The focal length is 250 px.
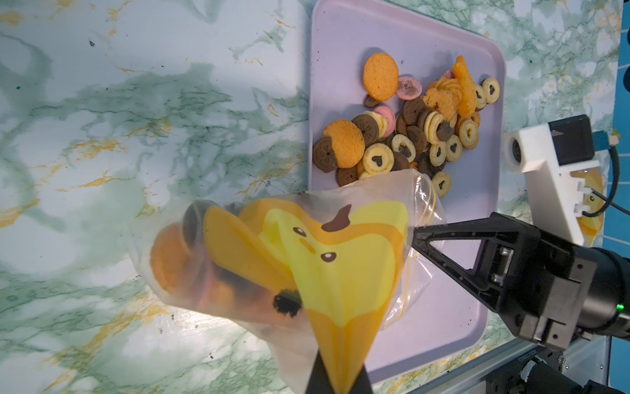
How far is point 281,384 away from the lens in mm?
261

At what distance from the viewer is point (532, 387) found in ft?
1.243

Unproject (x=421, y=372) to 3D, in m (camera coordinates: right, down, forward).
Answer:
(0.143, 0.218, 0.329)

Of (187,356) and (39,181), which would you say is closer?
(39,181)

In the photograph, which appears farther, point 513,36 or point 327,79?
point 513,36

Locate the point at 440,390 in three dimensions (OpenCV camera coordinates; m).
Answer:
(0.179, 0.256, 0.347)

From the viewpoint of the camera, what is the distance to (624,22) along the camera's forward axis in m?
0.457

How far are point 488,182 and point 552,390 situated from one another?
31.8cm

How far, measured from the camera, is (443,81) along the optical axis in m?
0.264

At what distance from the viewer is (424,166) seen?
10.95 inches

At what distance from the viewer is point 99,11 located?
7.47 inches

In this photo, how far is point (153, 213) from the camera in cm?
21.1

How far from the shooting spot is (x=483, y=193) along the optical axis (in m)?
0.336

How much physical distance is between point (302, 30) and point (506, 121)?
311 mm

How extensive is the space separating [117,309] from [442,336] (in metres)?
0.363

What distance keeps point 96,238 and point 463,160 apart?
381 millimetres

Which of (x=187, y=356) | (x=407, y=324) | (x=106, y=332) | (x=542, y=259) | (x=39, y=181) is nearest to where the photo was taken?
(x=542, y=259)

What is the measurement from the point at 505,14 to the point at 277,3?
1.047 ft

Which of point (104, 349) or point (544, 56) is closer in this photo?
point (104, 349)

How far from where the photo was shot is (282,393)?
262 mm

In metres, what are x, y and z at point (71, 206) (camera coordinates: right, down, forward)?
(-0.173, 0.006, 0.194)

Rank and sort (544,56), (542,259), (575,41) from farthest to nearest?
(575,41), (544,56), (542,259)

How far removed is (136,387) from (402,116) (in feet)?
1.084
